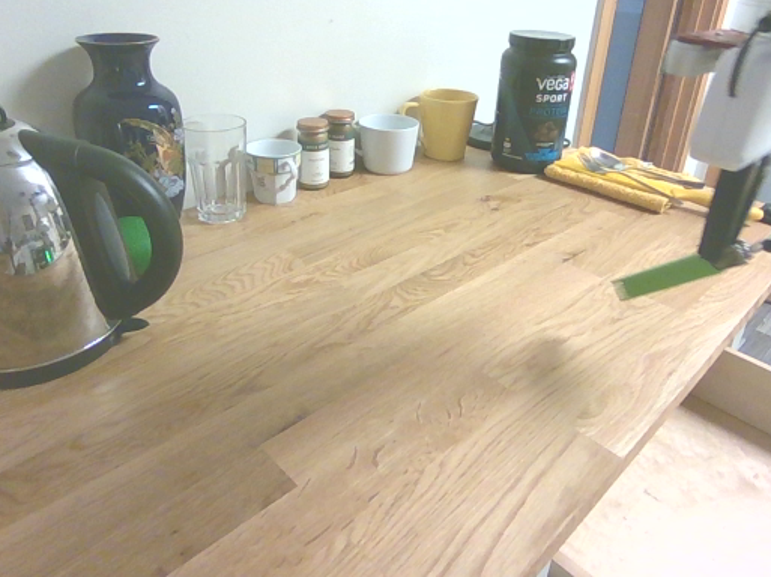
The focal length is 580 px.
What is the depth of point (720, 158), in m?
0.39
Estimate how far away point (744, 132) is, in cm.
37.1
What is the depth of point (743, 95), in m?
0.37
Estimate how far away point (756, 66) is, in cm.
36.4
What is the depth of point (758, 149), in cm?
40.1
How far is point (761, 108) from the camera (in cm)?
36.9
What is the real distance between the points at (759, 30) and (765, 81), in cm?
3.1
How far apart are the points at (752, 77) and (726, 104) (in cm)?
2.1
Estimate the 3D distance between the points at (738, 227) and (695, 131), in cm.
14.1
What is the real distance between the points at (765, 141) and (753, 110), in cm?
5.5
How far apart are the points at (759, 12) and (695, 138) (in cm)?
9.9
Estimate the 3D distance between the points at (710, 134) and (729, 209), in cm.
11.1
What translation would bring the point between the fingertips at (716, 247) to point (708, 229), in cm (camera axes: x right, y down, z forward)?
-1.3, -1.6, -1.2
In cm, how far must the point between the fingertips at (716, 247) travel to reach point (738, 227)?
2.5
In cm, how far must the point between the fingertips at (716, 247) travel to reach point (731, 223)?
3.6
